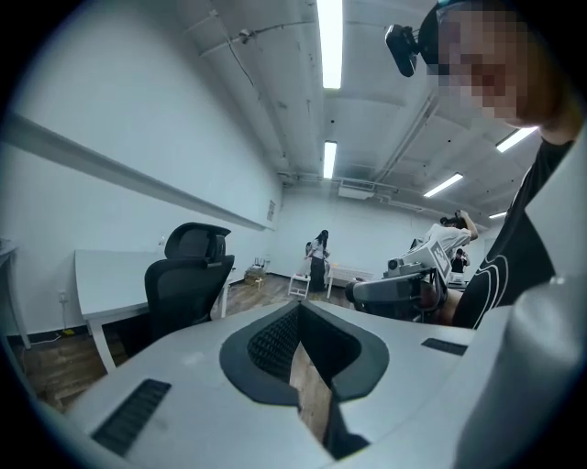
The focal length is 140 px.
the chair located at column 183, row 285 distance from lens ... 0.44 m
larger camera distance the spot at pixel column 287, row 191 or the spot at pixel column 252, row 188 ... The spot at pixel column 287, row 191
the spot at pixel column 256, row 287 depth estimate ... 2.87 m
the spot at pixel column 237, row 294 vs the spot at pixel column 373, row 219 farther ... The spot at pixel column 373, row 219
